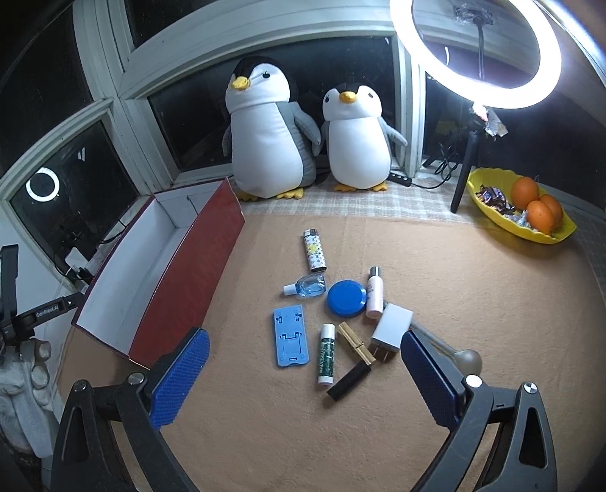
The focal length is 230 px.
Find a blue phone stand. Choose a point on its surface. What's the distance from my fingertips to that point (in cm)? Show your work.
Where the fingertips would meet: at (305, 327), depth ≈ 12.9 cm
Blue phone stand: at (289, 336), depth ≈ 27.2 cm
Ahead = object depth - fingertip depth = 27.2 - 12.9 = 14.3 cm
Right of the fingertips ≈ -1.8 cm
Down from the fingertips ≈ 5.2 cm
Total distance = √(ahead² + right² + down²) = √(14.3² + (-1.8)² + 5.2²) = 15.3 cm
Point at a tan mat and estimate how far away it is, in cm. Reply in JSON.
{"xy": [473, 287], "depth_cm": 26.8}
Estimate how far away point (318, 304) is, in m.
0.30
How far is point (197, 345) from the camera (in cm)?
9.6
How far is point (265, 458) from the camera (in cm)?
18.3
